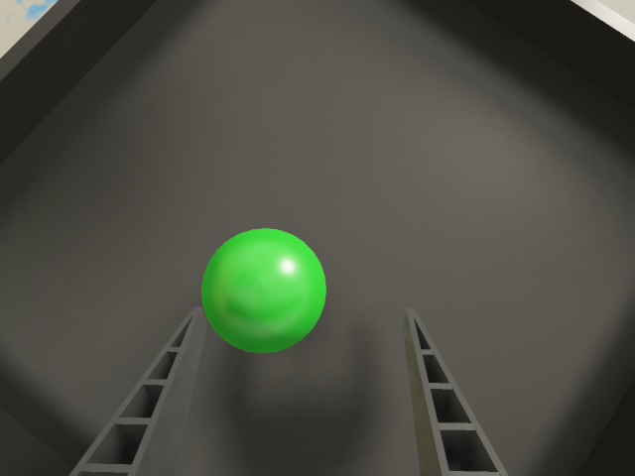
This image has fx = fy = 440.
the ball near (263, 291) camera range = 16 centimeters.
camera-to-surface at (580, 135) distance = 22 centimeters.
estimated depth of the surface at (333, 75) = 23 centimeters.
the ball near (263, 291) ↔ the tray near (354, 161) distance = 9 centimeters.
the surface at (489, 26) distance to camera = 23 centimeters.
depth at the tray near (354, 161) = 22 centimeters.
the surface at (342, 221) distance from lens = 21 centimeters.
